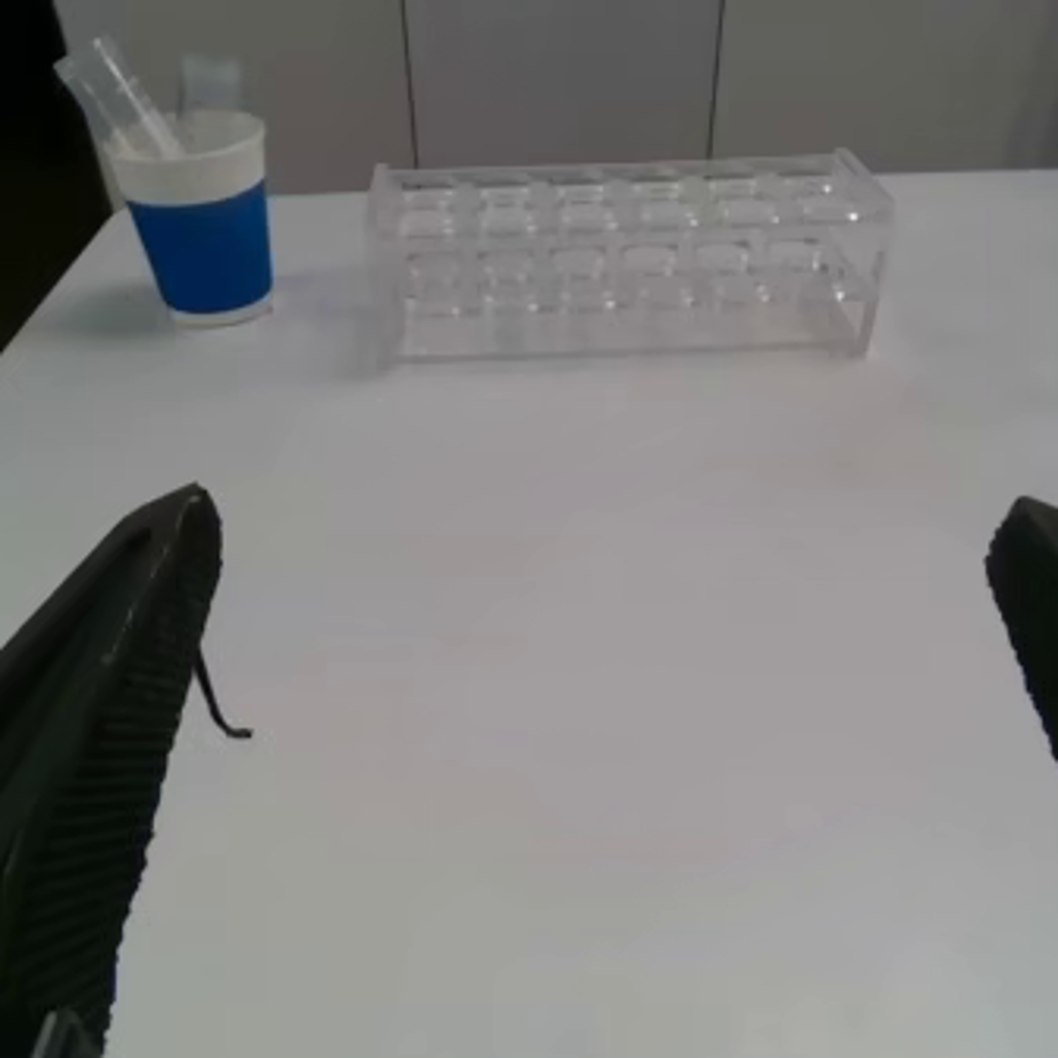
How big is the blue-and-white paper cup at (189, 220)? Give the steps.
Actual size ≈ 10.4 cm
Edges: (183, 118), (197, 325)
Size in the image = √((197 − 183)² + (325 − 118)²) = 207 px
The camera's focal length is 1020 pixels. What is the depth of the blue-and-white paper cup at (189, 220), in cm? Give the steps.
Distance = focal length × actual size / size in the image = 1020 × 10.4 / 207 = 51.2 cm
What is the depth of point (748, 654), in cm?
33.9
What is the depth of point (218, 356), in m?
0.508
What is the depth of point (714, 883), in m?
0.275
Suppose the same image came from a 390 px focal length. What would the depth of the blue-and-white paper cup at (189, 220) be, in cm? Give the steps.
Distance = focal length × actual size / size in the image = 390 × 10.4 / 207 = 19.6 cm
